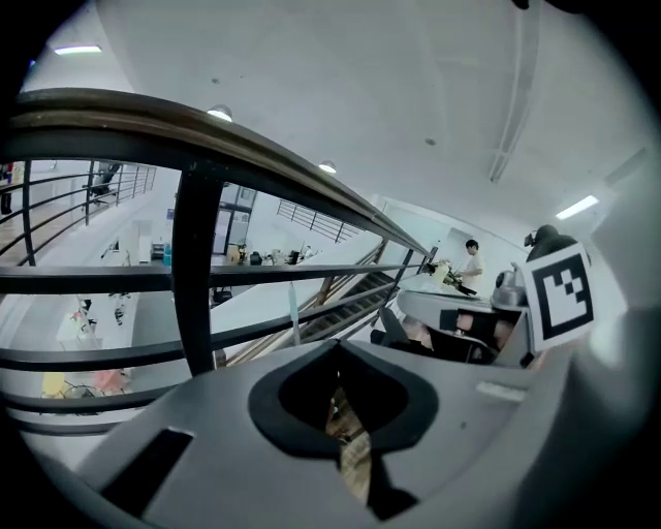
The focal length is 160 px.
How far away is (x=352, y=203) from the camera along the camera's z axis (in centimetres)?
37.6

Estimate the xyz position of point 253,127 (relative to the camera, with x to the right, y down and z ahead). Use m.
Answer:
(-2.273, -3.880, 3.358)

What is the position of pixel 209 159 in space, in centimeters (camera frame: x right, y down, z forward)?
(-15.5, -12.9, 14.4)

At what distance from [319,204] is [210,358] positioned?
427mm

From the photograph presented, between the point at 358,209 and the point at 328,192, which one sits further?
the point at 358,209

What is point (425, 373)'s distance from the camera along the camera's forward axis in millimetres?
58

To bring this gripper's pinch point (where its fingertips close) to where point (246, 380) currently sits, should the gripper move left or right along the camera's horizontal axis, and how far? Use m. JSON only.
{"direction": "left", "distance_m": 0.046}

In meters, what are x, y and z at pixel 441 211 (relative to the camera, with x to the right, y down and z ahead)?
(2.946, -1.387, 3.618)

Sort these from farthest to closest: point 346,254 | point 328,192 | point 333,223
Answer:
point 333,223
point 346,254
point 328,192

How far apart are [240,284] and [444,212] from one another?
483.3 centimetres

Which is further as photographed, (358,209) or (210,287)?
(358,209)

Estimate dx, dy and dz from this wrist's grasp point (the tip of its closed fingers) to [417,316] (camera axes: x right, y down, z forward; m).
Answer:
(0.078, 0.002, 0.031)

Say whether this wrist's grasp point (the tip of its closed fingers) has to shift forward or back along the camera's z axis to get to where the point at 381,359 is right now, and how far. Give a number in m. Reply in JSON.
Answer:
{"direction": "back", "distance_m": 0.034}

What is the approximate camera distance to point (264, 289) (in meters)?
2.18

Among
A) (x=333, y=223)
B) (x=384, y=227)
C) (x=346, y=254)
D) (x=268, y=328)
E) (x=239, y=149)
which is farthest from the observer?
(x=333, y=223)

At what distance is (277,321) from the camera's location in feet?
1.38

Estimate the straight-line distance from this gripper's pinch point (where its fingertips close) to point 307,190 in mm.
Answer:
252

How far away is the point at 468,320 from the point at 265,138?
0.32m

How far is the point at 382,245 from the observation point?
4055mm

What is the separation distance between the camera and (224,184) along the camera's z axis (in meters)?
0.18

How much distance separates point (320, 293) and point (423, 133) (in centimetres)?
374.7

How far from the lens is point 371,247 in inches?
152.14

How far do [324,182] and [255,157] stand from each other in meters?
0.14

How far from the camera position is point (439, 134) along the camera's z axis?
2004 millimetres

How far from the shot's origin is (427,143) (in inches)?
90.68

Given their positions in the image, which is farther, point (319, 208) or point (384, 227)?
point (384, 227)

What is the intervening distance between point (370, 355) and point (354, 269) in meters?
0.51
